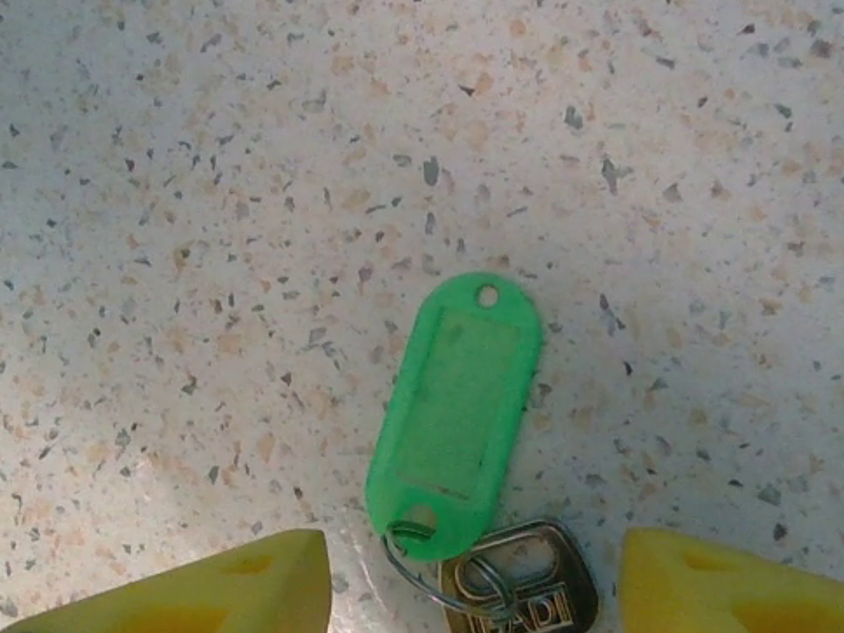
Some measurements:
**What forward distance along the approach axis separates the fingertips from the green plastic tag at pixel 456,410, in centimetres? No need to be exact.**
around 3 cm

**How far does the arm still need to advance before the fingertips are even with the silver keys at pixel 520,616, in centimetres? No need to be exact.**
around 1 cm

